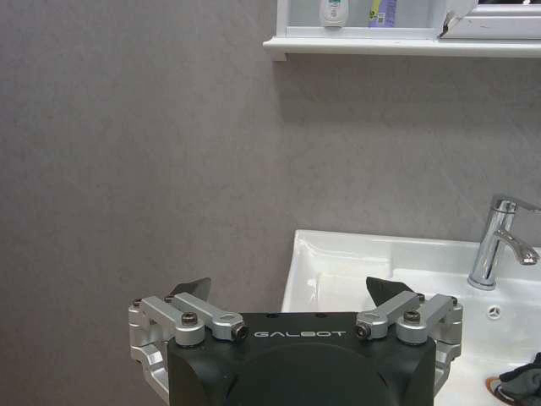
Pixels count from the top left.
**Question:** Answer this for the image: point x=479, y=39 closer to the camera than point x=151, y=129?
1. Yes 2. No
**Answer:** 1.

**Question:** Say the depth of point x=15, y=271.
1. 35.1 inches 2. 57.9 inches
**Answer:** 1.

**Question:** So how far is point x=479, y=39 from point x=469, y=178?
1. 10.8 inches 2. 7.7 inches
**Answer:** 1.

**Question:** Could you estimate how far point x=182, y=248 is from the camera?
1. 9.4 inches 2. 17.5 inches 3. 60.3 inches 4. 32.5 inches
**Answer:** 4.

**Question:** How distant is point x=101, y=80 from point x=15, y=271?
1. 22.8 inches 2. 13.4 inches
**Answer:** 1.

